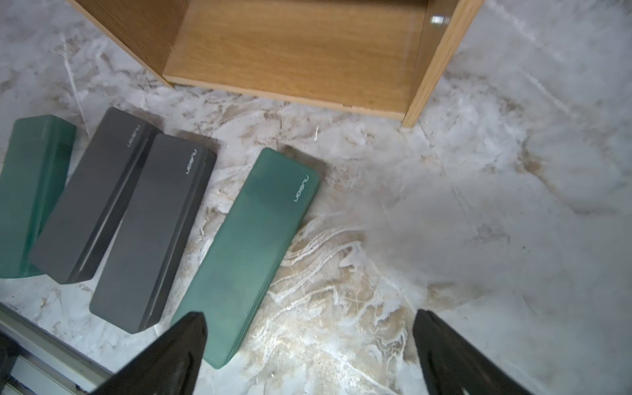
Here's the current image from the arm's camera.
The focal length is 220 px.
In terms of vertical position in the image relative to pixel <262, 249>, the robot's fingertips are further down.
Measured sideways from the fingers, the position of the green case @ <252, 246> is 5.9 cm to the left.
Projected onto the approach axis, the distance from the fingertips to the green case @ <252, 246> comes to 11.1 cm.
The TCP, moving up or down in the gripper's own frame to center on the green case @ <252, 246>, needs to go 5.0 cm down.
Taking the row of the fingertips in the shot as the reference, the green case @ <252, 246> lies above it.
